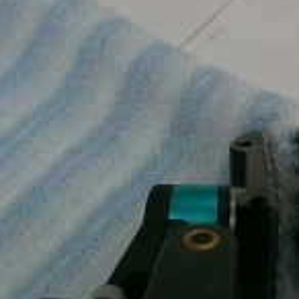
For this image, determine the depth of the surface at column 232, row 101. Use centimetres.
About 10 cm
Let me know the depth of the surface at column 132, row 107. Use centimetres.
About 11 cm
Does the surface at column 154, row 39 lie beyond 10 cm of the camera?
Yes
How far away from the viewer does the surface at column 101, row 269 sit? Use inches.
About 4 in
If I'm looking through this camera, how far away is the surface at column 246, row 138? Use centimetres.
About 9 cm
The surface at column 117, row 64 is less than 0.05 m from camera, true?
No
